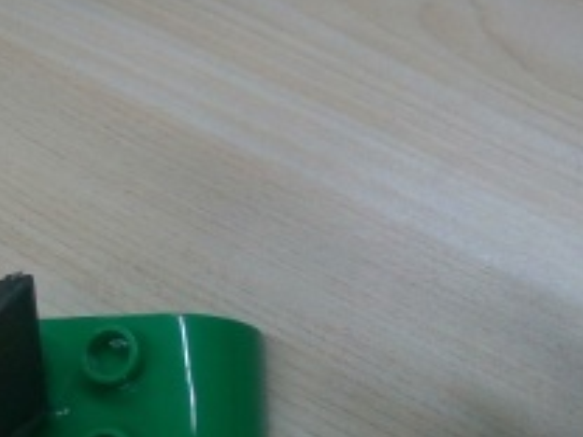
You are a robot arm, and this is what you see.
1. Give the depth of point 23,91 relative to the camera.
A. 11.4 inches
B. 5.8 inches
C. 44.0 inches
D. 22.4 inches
B
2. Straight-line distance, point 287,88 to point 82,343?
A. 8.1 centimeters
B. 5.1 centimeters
A
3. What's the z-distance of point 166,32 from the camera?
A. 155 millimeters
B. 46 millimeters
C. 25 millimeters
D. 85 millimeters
A
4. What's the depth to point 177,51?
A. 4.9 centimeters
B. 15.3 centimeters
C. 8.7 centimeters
B
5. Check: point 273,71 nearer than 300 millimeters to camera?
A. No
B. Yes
B
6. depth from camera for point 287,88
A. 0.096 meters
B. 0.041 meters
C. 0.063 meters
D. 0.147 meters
D
